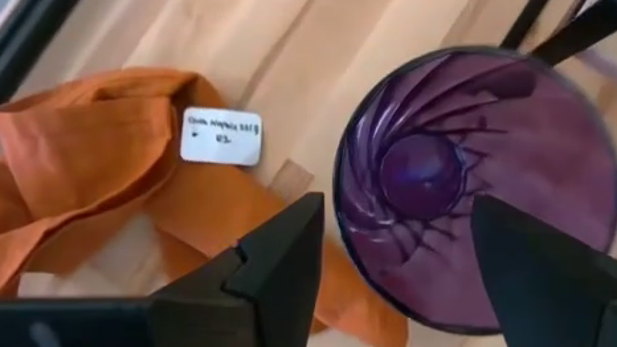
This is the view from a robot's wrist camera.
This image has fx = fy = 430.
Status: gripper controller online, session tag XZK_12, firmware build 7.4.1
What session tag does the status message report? XZK_12
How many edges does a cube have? 12 edges
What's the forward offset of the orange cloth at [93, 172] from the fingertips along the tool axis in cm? 13.6 centimetres.
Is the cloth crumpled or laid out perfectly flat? Crumpled
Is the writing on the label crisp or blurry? Blurry
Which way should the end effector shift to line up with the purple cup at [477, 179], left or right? Right.
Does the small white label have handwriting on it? Yes, there is dark handwriting on the label.
